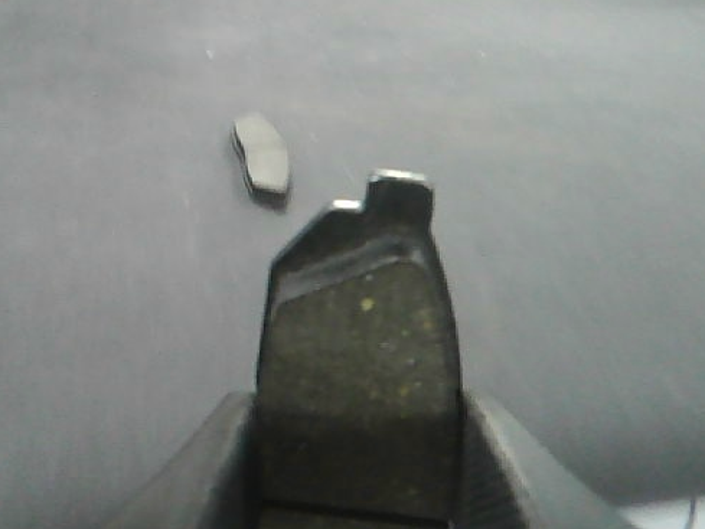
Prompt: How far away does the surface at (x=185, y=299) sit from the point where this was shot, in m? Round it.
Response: Somewhere near 0.44 m.

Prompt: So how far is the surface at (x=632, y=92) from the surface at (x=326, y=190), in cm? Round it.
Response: Estimated: 36 cm.

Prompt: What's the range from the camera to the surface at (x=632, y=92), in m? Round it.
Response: Roughly 0.71 m.

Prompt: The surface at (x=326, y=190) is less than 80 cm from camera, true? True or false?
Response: true

